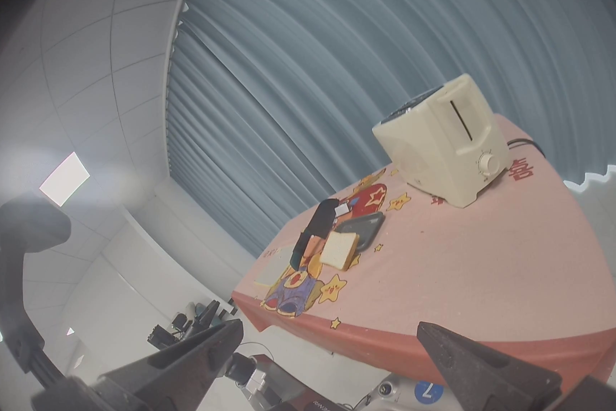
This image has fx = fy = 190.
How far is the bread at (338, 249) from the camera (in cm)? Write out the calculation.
True size ≈ 7.6 cm
Edges: (332, 267), (345, 232)
Size in pixels = √((345 - 332)² + (267 - 232)²) = 37 px
Depth = focal length · true size / size in pixels = 190 · 7.6 / 37 = 39.0 cm
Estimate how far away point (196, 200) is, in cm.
324.1
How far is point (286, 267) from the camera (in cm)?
58.6
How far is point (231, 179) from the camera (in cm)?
211.8
